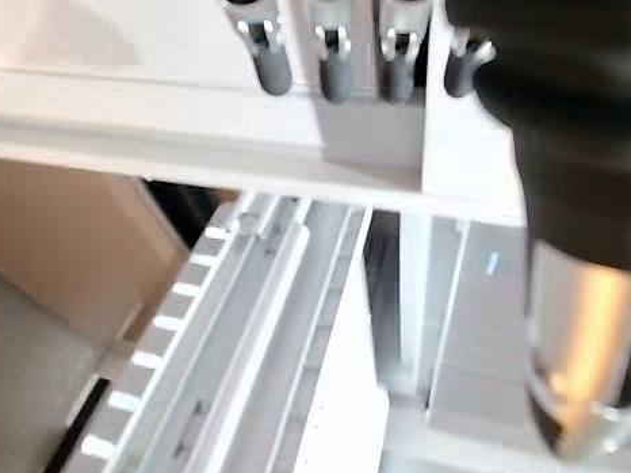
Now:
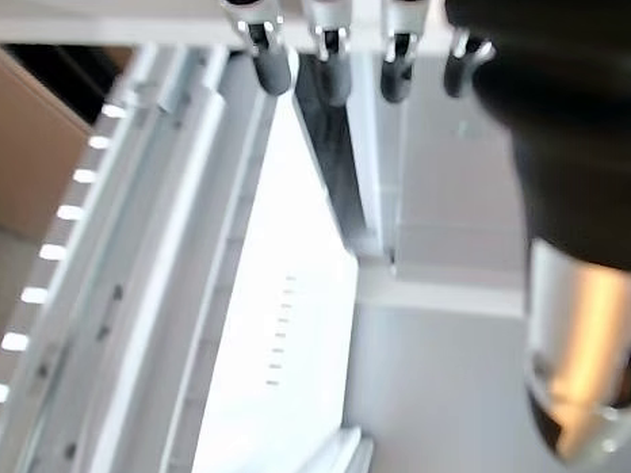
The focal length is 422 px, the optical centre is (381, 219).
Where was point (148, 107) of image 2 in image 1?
[248, 235]
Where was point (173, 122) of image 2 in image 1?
[265, 249]
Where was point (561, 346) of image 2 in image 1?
on the gripper
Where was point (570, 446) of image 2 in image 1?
on the gripper
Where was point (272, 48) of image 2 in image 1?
on the gripper
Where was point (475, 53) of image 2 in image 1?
on the gripper
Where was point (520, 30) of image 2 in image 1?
on the gripper
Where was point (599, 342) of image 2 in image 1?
on the gripper
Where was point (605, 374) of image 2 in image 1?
on the gripper
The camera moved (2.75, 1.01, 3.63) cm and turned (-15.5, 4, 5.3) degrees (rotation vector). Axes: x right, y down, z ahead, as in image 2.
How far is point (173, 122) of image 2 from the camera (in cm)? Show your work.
Same point in image 1: (265, 249)
Lens distortion: small
Corrected for the turn = (265, 249) rotated by (15.5, -4, -5.3) degrees = (229, 146)
Parallax in x = 229 − 173 = 56 px
Pixels from centre = 229 − 381 = -152 px
Depth = (focal length × move right − pixels from centre × move ahead) ÷ parallax = (422 × 2.75 − (-152) × 3.63) ÷ 56 = (1160.5 − (-551.76)) ÷ 56 = 1712.26 ÷ 56 = 30.6 cm
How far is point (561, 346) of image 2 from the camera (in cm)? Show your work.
Same point in image 1: it moves with the camera, so can't triangulate
Depth ≈ 7.7 cm
